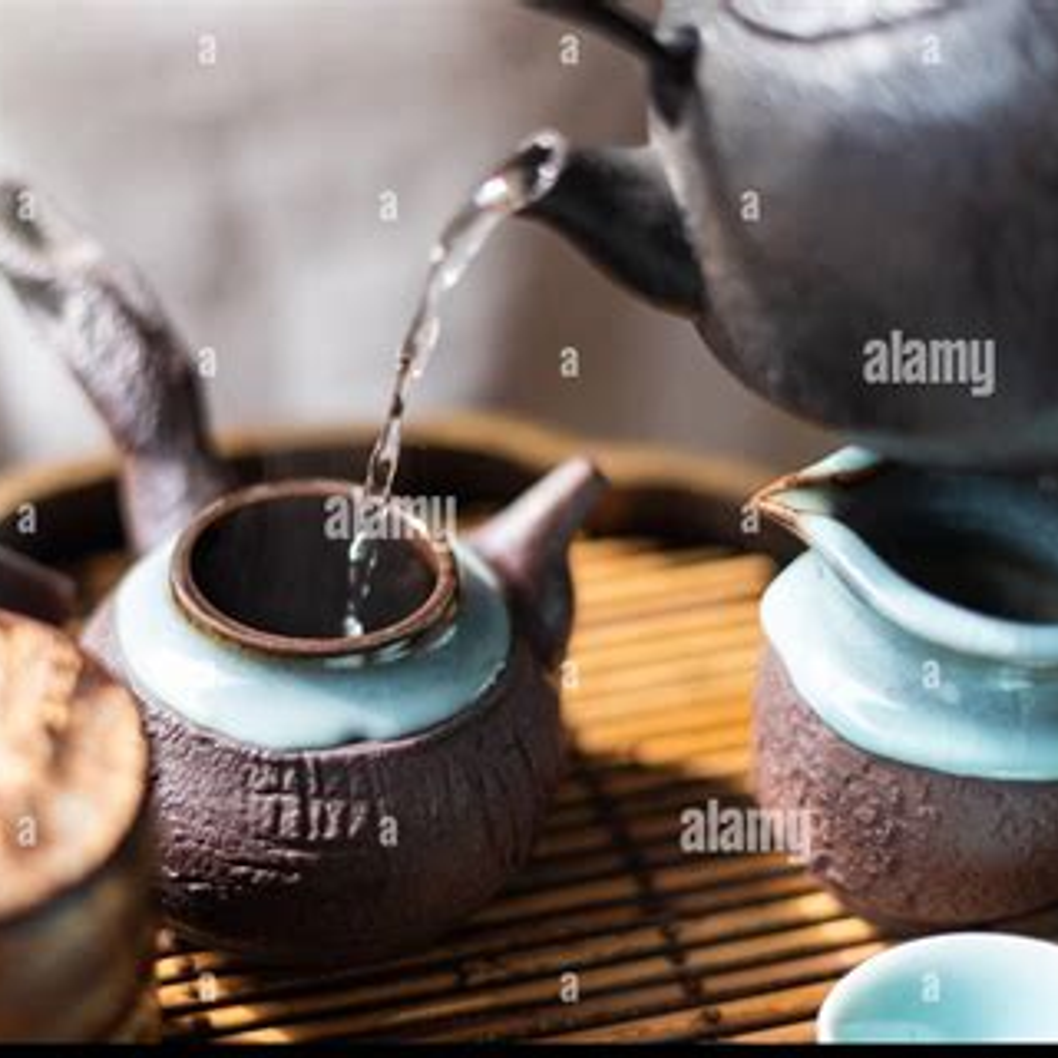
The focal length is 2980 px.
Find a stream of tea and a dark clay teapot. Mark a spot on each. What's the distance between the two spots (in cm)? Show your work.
Stream of tea: at (421, 345), depth: about 58.2 cm
Dark clay teapot: at (269, 649), depth: about 54.1 cm
Difference across the image: about 6.5 cm
Depth difference = 58.2 - 54.1 = 4.1 cm
Total distance = sqrt(difference across the image^2 + depth difference^2) = sqrt(6.5^2 + 4.1^2) = 7.7 cm
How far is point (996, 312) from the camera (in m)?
0.50
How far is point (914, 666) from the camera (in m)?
0.56
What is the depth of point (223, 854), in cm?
54.9
